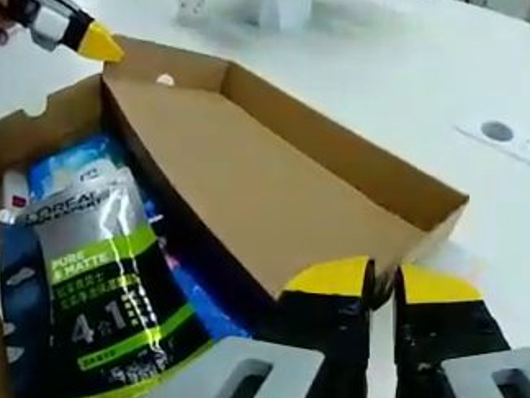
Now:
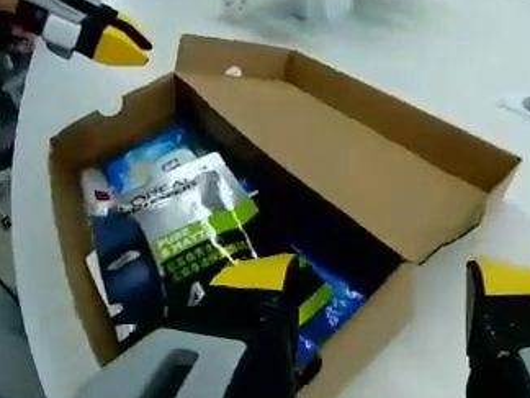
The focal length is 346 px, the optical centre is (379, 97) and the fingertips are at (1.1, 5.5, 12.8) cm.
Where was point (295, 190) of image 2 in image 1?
[189, 222]
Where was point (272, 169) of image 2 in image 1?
[171, 195]
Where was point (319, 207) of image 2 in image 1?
[210, 243]
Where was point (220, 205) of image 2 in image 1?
[118, 228]
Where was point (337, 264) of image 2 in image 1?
[233, 307]
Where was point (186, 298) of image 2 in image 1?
[72, 329]
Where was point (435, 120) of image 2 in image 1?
[374, 148]
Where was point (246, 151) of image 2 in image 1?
[152, 170]
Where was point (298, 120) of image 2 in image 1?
[220, 138]
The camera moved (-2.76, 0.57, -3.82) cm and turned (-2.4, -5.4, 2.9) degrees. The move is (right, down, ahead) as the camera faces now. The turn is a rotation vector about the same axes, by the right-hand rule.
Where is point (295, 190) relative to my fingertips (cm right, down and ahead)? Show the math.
Same point in image 1: (189, 222)
Lens distortion: too large to triangulate
Depth by eye ≈ 19.7 cm
Right of the camera ≈ -5.1 cm
Down from the camera ≈ 5.5 cm
From the fingertips = (right, down, depth) - fingertips = (-5.1, 5.5, 19.7) - (1.1, 5.5, 12.8) = (-6.2, 0.0, 6.9) cm
If I closed now, would that point be between the fingertips? no
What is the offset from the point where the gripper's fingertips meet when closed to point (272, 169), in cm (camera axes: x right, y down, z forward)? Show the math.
Same point in image 1: (171, 195)
Lens distortion: too large to triangulate
Depth by eye ≈ 20.8 cm
Right of the camera ≈ -6.8 cm
Down from the camera ≈ 4.5 cm
From the fingertips = (right, down, depth) - fingertips = (-6.8, 4.5, 20.8) - (1.1, 5.5, 12.8) = (-7.9, -1.0, 8.0) cm
If I closed now, would that point be between the fingertips? no
